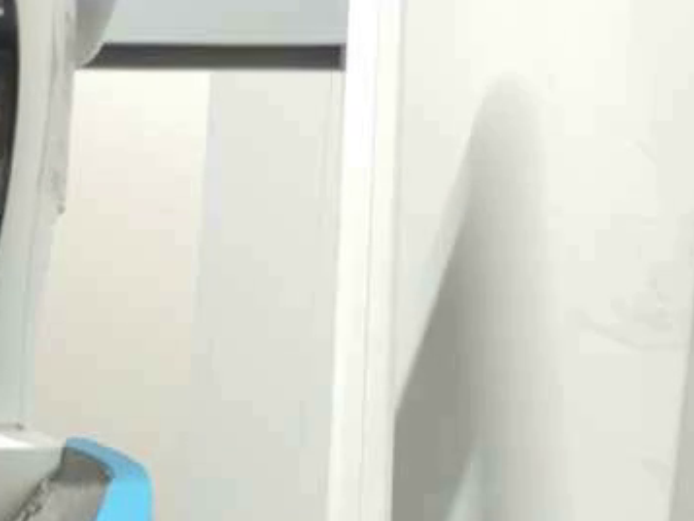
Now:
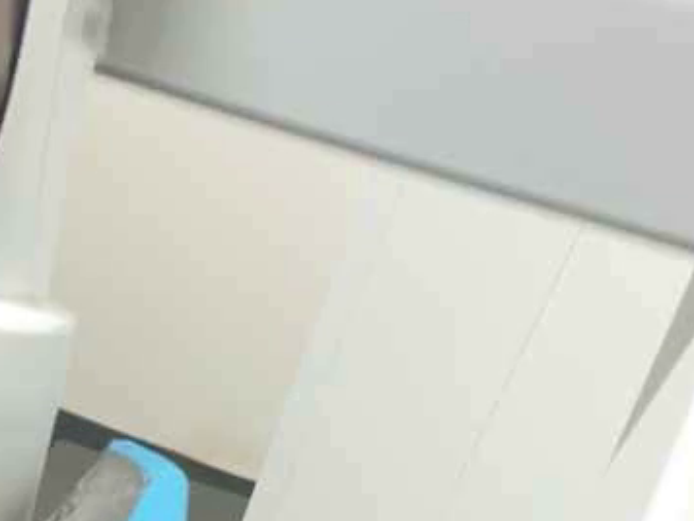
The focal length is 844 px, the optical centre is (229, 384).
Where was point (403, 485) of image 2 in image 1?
[276, 397]
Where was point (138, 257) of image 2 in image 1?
[45, 418]
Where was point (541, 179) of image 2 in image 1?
[243, 38]
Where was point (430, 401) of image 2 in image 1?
[277, 329]
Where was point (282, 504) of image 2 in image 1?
[201, 488]
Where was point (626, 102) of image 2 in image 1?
out of view
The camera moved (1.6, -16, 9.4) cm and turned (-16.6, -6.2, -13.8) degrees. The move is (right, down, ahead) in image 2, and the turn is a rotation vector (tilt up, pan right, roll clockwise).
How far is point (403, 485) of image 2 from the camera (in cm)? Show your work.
Match in image 1: (276, 397)
Lens distortion: small
Without the rotation = (276, 397) rotated by (16.6, 6.2, 13.8) degrees = (397, 170)
Disparity in y = 170 - 485 = -315 px
Pixels from centre = 170 - 384 = -214 px
Depth = (focal length * move down - pixels from centre * move ahead) / disparity = (844 * (-16) - (-214) * 9.4) / (-315) = (-13504 - (-2011.6)) / (-315) = -11492.4 / (-315) = 36.5 cm
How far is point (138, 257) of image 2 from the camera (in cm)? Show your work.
Match in image 1: (45, 418)
Lens distortion: small
Without the rotation = (45, 418) rotated by (16.6, 6.2, 13.8) degrees = (161, 137)
Disparity in y = 137 - 257 = -120 px
Pixels from centre = 137 - 384 = -247 px
Depth = (focal length * move down - pixels from centre * move ahead) / disparity = (844 * (-16) - (-247) * 9.4) / (-120) = (-13504 - (-2321.8)) / (-120) = -11182.2 / (-120) = 93.2 cm
